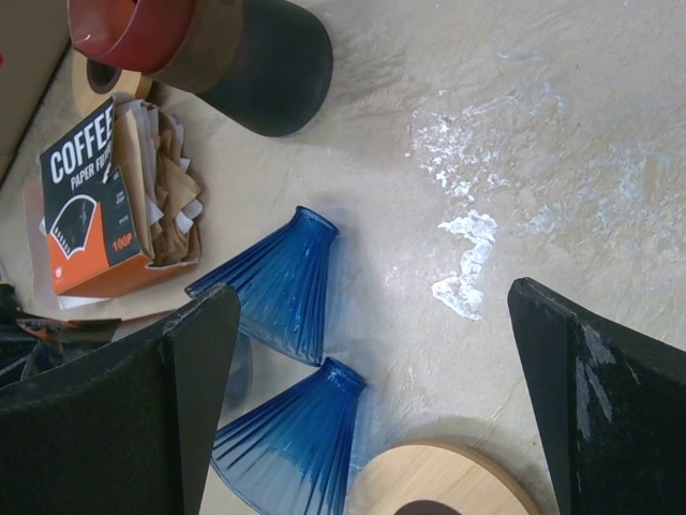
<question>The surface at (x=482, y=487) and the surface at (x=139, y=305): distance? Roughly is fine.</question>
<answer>I get 13 inches.</answer>
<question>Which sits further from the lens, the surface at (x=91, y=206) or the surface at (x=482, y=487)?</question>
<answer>It's the surface at (x=91, y=206).</answer>
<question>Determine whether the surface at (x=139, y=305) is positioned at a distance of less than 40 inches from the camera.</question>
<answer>Yes</answer>
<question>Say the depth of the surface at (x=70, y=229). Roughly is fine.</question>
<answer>16 inches from the camera.</answer>
